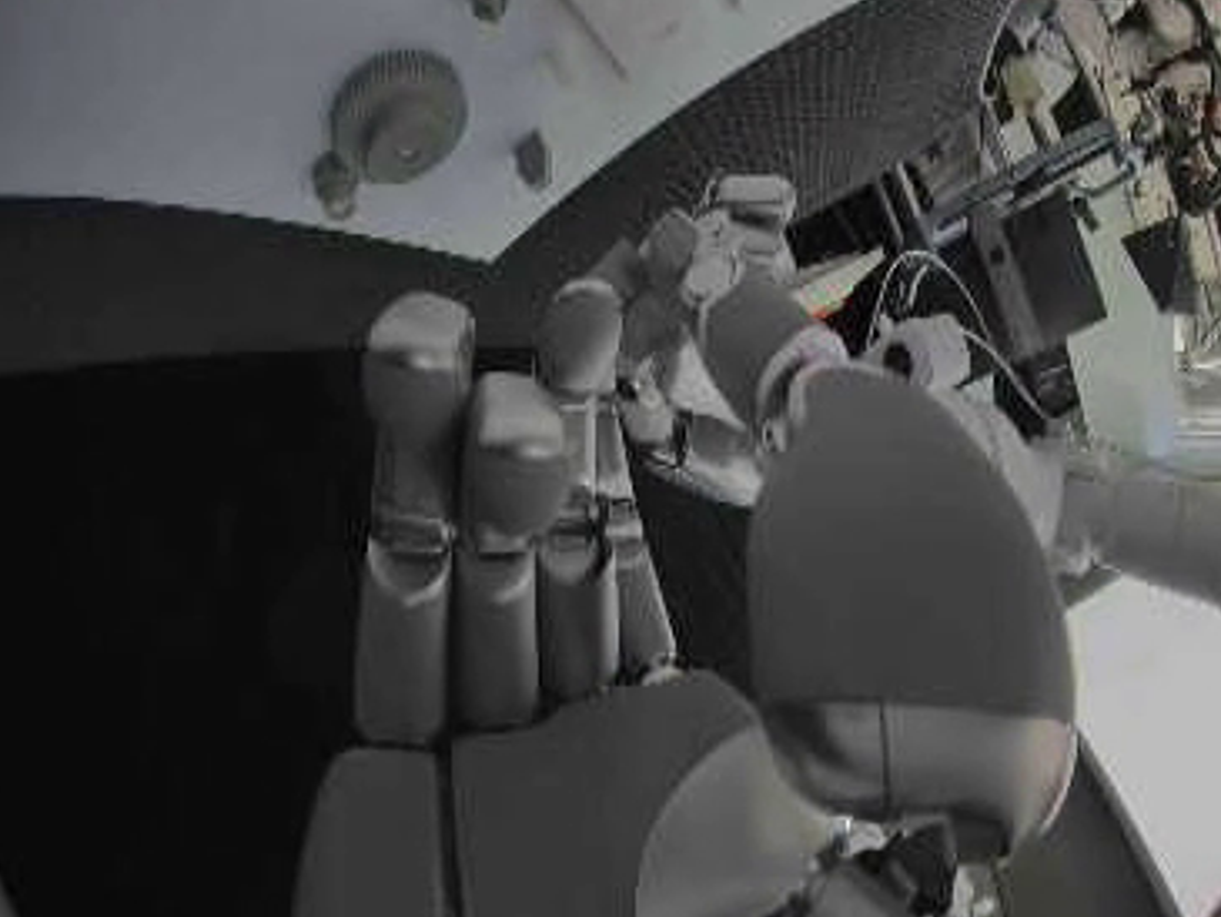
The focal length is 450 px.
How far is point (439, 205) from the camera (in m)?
0.240
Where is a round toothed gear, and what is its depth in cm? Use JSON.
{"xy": [399, 115], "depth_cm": 14.7}
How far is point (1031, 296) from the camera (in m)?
0.928
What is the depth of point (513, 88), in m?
0.191
